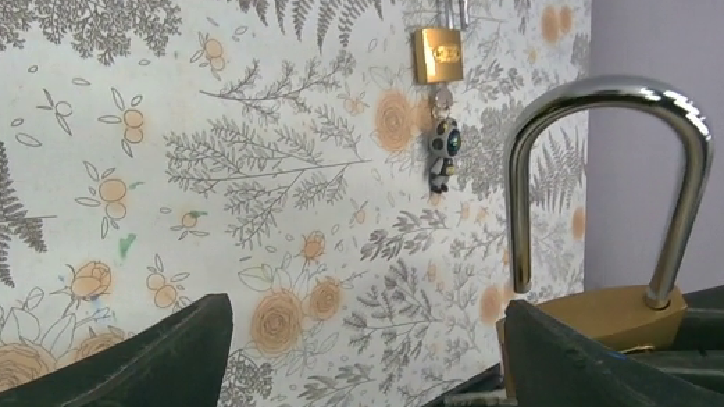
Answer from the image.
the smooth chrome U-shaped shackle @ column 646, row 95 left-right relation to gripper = right
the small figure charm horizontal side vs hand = right
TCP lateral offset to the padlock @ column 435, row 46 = right 48 millimeters
